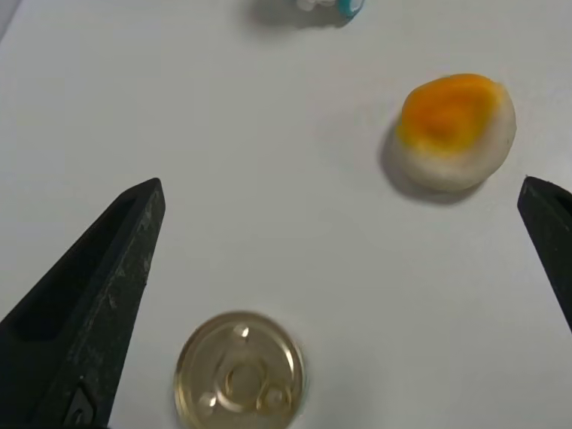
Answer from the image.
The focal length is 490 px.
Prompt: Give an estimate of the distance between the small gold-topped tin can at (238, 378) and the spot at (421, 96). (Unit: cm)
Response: approx. 17.3 cm

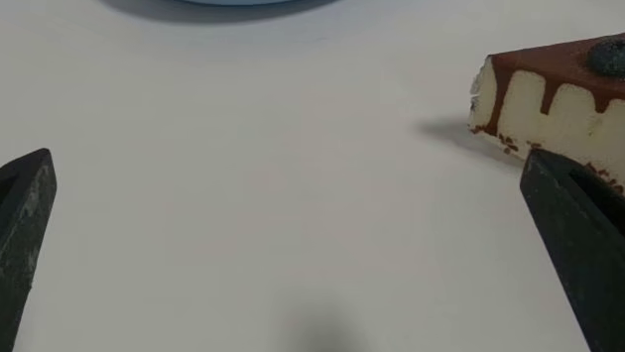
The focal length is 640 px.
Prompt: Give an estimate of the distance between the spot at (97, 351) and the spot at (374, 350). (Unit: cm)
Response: approx. 8.5 cm

